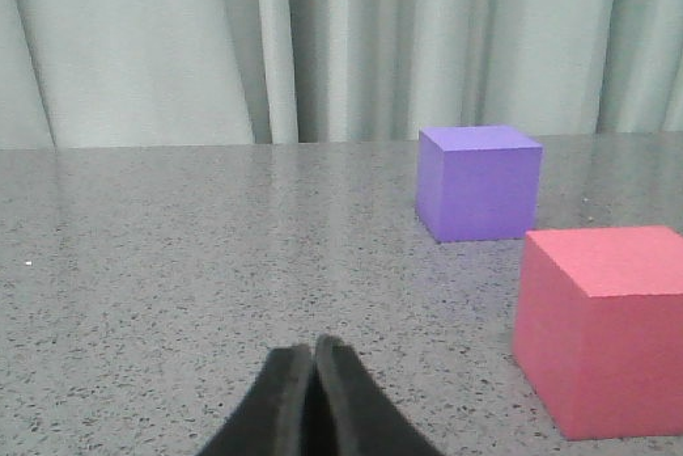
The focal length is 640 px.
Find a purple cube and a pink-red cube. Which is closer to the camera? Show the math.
Purple cube: pixel (479, 171), depth ≈ 38.6 cm
Pink-red cube: pixel (620, 340), depth ≈ 21.7 cm
Compare the depths: 21.7 < 38.6
Closer to the camera: pink-red cube
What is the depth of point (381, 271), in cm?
36.5
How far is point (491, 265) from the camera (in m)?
0.370
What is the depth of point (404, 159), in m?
0.587
